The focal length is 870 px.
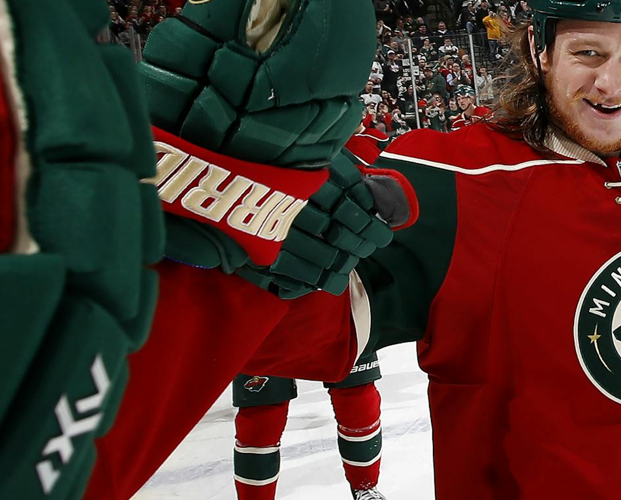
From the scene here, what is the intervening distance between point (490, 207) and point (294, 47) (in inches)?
25.5

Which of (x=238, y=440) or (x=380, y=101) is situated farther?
(x=380, y=101)

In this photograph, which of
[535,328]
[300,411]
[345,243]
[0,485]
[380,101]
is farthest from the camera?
[380,101]

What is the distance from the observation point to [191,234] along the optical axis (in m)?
0.60

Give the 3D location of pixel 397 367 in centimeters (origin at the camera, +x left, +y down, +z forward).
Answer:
(-43, 58, 427)

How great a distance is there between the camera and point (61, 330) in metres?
0.33

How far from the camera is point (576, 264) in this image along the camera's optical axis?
3.78 ft

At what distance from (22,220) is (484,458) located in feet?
3.15

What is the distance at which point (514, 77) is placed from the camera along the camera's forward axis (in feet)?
4.67

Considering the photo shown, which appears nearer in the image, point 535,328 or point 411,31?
point 535,328

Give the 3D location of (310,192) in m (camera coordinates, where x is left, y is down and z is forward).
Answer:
(0.00, -0.04, 0.65)

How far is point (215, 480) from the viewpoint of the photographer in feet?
10.7

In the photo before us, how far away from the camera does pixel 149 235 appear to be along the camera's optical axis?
1.26 ft

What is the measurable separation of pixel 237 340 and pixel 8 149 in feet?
1.10

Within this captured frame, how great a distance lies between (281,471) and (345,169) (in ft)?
8.87

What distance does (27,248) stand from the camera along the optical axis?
0.32 metres

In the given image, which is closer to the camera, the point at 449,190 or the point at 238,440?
the point at 449,190

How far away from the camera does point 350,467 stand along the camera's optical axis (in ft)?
9.29

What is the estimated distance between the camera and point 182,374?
61 cm

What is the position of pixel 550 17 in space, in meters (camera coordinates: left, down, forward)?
(-0.35, -0.34, 1.26)

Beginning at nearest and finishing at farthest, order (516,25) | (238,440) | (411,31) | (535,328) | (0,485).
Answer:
(0,485)
(535,328)
(516,25)
(238,440)
(411,31)

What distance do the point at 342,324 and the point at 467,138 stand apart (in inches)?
15.7

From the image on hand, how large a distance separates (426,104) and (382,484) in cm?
799
